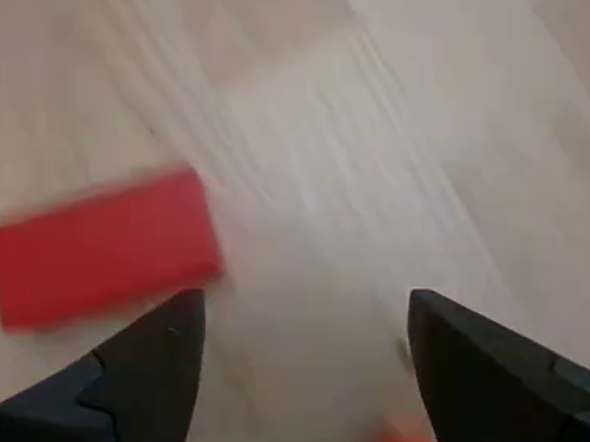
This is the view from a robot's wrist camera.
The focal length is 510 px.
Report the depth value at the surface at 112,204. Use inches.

~5.2 inches

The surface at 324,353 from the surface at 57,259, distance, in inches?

~3.0 inches

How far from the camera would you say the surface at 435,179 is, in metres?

~0.146 metres

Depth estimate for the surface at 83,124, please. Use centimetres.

~15.0 centimetres

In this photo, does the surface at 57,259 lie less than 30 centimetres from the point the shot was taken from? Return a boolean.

true

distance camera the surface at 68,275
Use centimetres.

~12.8 centimetres

